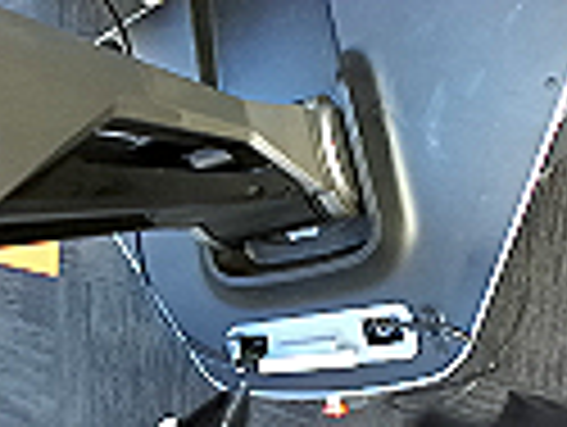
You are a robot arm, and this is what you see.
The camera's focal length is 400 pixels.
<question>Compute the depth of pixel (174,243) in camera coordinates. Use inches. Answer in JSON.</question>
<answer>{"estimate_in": 20.6}</answer>
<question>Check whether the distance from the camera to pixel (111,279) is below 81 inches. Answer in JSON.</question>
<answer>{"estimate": true}</answer>
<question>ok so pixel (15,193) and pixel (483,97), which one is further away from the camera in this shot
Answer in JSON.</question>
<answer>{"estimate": "pixel (483,97)"}</answer>
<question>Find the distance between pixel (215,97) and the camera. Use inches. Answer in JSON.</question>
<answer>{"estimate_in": 10.2}</answer>
